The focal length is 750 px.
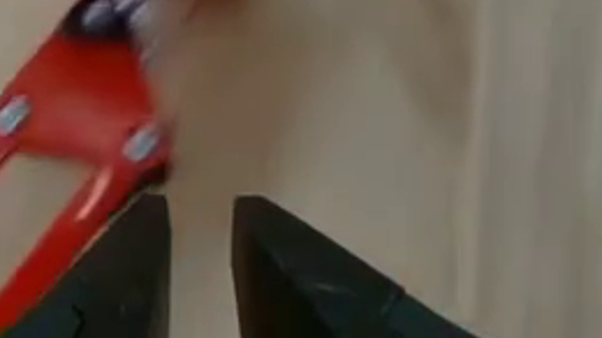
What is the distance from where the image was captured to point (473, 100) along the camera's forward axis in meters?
0.250

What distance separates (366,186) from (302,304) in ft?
0.516

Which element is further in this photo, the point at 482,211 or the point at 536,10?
the point at 536,10

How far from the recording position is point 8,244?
203 mm

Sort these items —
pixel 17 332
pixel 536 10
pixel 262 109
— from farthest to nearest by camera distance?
pixel 536 10
pixel 262 109
pixel 17 332

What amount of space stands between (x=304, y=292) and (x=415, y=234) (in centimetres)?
15.8

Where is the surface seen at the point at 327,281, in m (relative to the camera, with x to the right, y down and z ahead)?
(0.002, 0.011, 0.080)

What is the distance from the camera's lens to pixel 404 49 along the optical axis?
0.251 m

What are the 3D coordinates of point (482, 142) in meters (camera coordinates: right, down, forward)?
(0.053, -0.009, 0.246)

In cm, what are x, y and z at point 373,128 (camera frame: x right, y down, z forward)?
(2.1, -1.3, 24.0)

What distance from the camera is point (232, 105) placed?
23.2 cm

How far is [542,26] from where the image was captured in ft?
0.869

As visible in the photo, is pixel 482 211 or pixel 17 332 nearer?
pixel 17 332

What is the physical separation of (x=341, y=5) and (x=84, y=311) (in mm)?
199

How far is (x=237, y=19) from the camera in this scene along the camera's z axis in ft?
0.792

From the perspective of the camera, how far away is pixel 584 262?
241mm

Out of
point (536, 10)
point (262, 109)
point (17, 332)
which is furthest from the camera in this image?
point (536, 10)

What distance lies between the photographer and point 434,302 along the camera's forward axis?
0.743 ft

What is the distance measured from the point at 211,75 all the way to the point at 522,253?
10.4 cm

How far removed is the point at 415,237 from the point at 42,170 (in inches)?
4.33

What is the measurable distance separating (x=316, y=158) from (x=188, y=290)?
0.055 metres

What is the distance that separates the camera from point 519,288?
234mm
